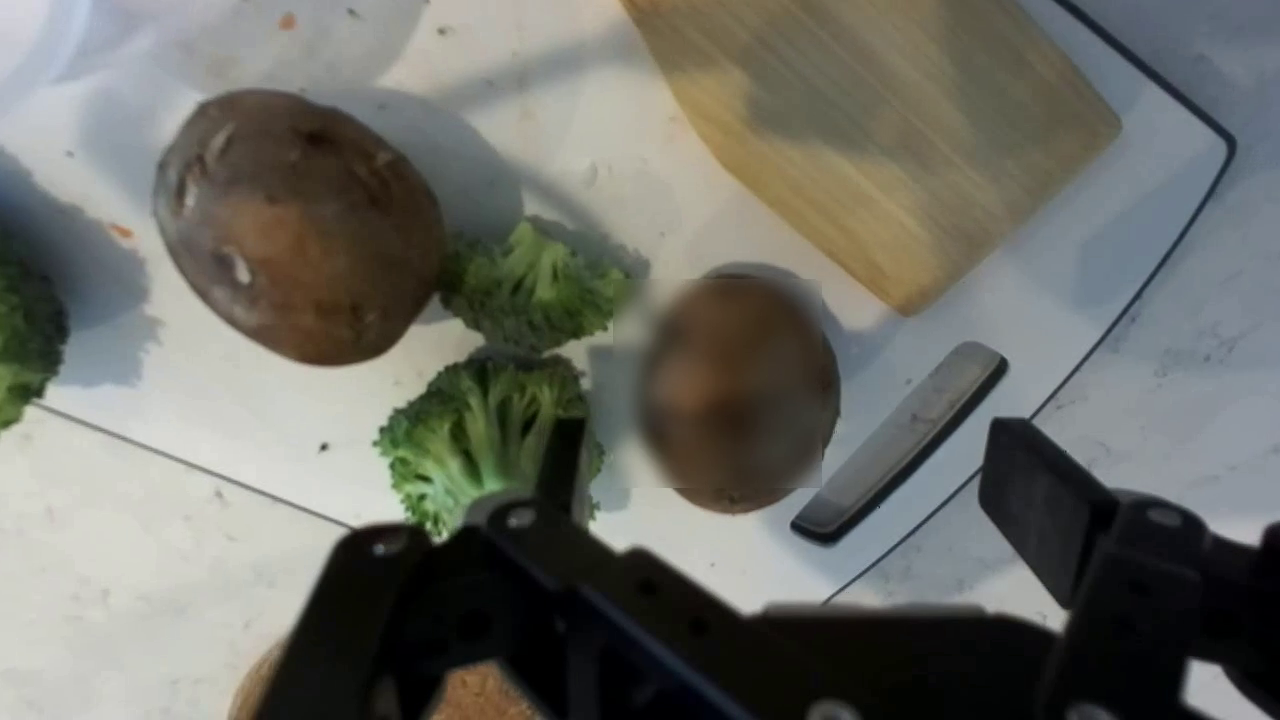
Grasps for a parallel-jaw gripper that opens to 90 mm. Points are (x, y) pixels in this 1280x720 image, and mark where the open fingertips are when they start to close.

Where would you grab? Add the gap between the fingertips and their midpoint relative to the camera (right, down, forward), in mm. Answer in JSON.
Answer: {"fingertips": [[153, 60], [474, 323]], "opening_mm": 75, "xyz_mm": [-63, -31, 147]}

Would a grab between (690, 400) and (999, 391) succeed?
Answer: No

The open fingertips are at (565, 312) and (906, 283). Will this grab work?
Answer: No

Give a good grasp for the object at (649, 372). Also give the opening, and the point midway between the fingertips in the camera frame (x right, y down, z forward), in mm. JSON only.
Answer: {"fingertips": [[596, 401], [872, 326]], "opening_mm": 71, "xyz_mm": [21, 1, 183]}

